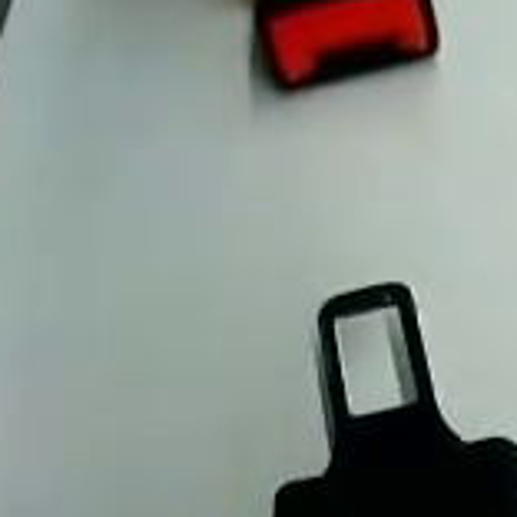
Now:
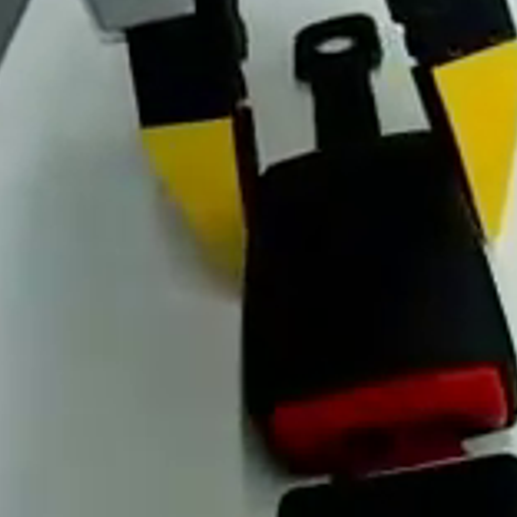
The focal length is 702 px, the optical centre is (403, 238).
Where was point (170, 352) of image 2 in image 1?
[201, 50]
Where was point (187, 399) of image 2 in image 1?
[215, 72]
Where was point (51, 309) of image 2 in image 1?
[105, 49]
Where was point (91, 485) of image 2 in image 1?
[142, 136]
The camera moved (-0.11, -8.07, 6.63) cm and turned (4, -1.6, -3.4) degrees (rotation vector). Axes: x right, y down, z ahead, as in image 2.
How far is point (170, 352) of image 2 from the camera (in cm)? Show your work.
Match in image 1: (201, 50)
Lens distortion: too large to triangulate
Depth by eye ≈ 16.7 cm
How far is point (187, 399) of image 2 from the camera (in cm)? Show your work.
Match in image 1: (215, 72)
Lens distortion: too large to triangulate
Depth by eye ≈ 15.8 cm
